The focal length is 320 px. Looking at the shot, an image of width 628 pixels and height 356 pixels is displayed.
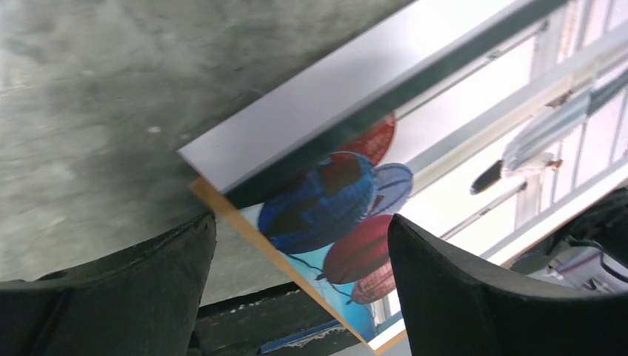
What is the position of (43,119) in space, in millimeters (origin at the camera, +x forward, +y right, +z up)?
(99, -84, 19)

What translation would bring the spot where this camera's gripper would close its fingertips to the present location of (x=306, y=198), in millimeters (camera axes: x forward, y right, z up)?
(12, 3, 8)

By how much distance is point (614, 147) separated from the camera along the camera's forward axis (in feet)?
0.936

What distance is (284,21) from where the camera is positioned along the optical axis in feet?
0.366

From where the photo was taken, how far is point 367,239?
20.7cm

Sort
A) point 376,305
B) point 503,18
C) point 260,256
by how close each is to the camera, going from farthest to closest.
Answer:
point 376,305
point 260,256
point 503,18

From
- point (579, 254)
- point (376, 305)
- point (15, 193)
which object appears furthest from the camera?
point (579, 254)

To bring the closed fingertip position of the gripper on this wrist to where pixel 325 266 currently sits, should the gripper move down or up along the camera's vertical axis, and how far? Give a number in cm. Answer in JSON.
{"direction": "down", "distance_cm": 3.8}

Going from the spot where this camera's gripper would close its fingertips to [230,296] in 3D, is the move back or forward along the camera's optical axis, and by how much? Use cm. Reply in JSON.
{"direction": "forward", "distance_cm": 4.3}

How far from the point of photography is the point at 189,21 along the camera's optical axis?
100 mm

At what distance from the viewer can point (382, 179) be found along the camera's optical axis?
0.177 metres

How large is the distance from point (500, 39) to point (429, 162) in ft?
0.230

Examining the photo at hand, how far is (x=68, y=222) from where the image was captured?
123 mm

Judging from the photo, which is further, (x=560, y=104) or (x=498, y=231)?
(x=498, y=231)

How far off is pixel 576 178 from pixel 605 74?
4.57 inches

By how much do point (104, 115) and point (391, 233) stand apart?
0.118 meters

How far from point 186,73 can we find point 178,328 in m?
0.087

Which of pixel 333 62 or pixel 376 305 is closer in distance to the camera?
pixel 333 62

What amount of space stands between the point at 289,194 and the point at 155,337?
81 mm

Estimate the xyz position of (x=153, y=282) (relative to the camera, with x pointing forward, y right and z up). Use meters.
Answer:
(0.091, -0.046, -0.030)

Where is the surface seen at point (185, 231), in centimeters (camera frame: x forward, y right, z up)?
(11.5, -4.6, -1.8)

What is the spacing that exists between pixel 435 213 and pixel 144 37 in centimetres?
19.8

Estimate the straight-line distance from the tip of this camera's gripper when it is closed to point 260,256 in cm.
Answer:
4.8

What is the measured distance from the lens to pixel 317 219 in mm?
174

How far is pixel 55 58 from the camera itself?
9.2cm

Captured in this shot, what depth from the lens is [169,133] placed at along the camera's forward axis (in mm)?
118

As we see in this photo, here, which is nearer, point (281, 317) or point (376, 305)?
point (281, 317)
